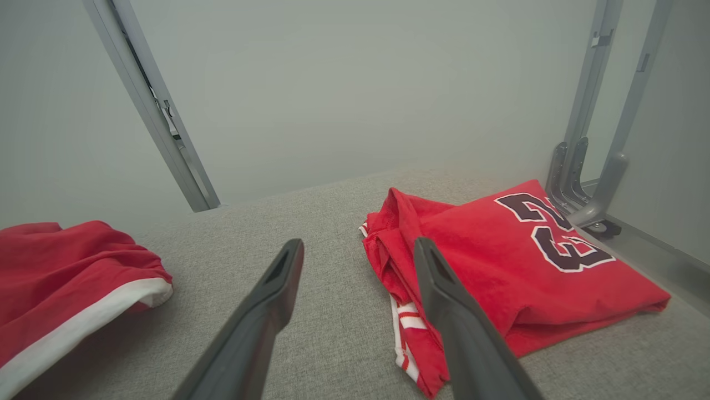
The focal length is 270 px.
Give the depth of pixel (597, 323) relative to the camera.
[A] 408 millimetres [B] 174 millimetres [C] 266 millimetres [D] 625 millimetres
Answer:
[B] 174 millimetres
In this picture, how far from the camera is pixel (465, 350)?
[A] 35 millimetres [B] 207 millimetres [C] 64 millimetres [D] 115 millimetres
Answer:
[C] 64 millimetres
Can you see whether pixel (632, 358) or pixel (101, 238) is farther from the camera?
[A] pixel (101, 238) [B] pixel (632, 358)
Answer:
[A] pixel (101, 238)
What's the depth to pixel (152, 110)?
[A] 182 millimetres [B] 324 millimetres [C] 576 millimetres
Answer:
[C] 576 millimetres
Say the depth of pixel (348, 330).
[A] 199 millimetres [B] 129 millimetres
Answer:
[A] 199 millimetres
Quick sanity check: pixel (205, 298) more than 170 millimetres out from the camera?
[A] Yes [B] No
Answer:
[A] Yes
